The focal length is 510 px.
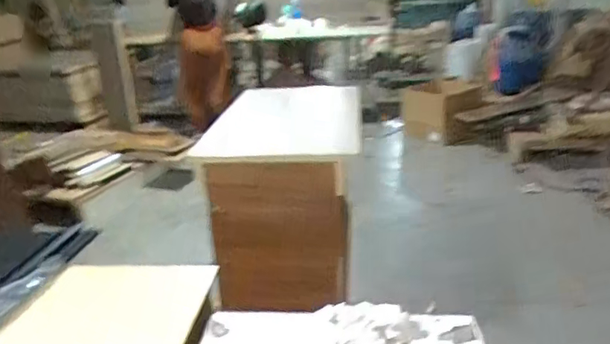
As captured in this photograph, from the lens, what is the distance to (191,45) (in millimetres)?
2742

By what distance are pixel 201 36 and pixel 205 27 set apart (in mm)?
134

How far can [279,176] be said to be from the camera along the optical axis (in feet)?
3.555

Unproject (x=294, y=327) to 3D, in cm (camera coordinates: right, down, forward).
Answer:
(-1.5, 22.7, 73.9)

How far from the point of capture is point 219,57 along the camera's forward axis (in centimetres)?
265.3

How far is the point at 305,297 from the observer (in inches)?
52.54

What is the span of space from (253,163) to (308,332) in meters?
0.435

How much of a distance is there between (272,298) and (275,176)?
0.416 m

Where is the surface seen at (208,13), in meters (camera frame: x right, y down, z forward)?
(-0.456, -0.748, 2.400)

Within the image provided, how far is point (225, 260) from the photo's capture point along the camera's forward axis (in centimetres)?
125.3

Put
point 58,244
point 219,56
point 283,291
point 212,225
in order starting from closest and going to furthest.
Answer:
1. point 58,244
2. point 212,225
3. point 283,291
4. point 219,56

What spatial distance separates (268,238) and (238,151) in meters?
1.131

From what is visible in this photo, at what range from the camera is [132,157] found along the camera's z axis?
2.674m

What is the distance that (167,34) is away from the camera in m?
2.784

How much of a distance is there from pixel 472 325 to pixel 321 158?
0.456 metres

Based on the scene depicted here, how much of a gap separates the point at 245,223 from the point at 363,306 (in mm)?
508

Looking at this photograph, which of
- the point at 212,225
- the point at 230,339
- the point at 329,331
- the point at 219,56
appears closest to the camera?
the point at 329,331

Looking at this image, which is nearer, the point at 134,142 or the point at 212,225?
the point at 212,225

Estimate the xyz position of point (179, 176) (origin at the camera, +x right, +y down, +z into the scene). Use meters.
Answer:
(-0.692, 0.023, 2.801)

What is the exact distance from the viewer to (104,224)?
2.473m

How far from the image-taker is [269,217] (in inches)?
45.74

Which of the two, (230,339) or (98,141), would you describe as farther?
(98,141)

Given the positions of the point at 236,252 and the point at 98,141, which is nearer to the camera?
the point at 236,252
